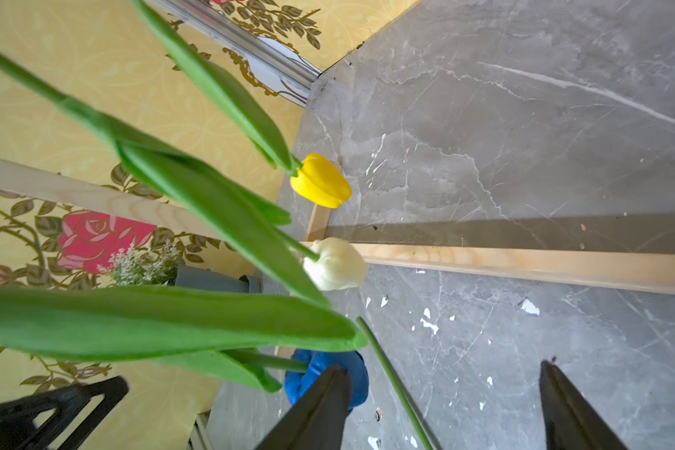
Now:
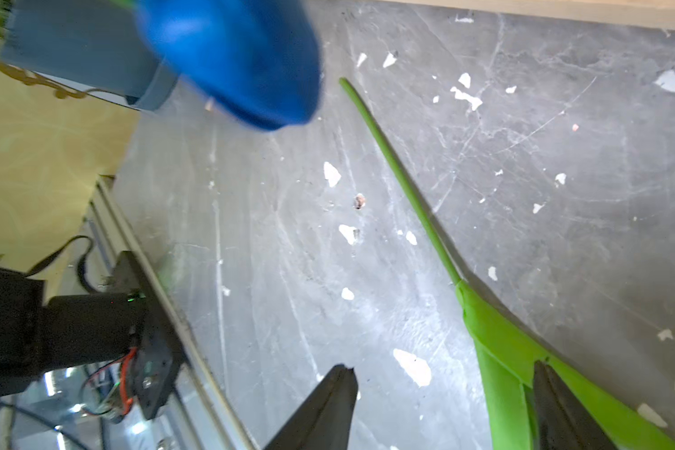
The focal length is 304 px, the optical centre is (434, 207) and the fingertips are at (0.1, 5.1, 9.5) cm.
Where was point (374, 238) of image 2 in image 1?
[391, 445]
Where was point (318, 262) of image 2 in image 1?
out of view
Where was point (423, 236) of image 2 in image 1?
[419, 439]
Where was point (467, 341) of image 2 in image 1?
out of view
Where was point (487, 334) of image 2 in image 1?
out of view
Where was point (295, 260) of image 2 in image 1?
out of view
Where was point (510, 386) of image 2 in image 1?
out of view
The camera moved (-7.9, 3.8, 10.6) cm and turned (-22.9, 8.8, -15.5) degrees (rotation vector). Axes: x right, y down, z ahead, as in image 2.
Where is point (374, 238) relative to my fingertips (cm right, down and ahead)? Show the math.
In image 1: (391, 445)
Lens distortion: small
Corrected for the turn = (391, 445) rotated by (22.9, -8.8, 15.5) degrees = (315, 274)
Parallax in x = 315 - 374 = -59 px
Pixels from centre = 315 - 434 = -119 px
Depth = (focal length · move right - pixels from centre · move ahead) / parallax = (304 · (-7.9) - (-119) · 10.6) / (-59) = (-2401.6 - (-1261.4)) / (-59) = -1140.2 / (-59) = 19.3 cm
Right of the camera ≈ -3.8 cm
Down from the camera ≈ 1.8 cm
Offset = (right, down, depth) - fingertips = (-3.8, 1.8, 19.3) - (0.1, 5.1, 9.5) = (-3.9, -3.3, 9.8) cm
Between the fingers? no
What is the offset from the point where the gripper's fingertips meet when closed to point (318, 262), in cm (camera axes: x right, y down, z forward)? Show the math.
In image 1: out of view, so can't triangulate
Estimated depth ≈ 22.0 cm
Right of the camera ≈ -8.4 cm
Down from the camera ≈ 3.7 cm
Offset = (right, down, depth) - fingertips = (-8.4, 3.7, 22.0) - (0.1, 5.1, 9.5) = (-8.5, -1.4, 12.5) cm
Between the fingers? no
